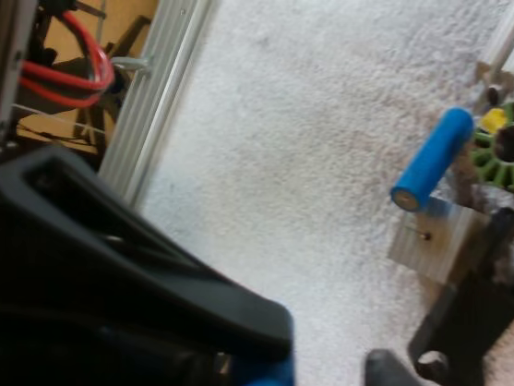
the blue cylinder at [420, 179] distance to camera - 27.2 cm
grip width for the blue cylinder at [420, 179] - 1.6 cm
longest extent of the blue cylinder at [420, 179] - 5.8 cm
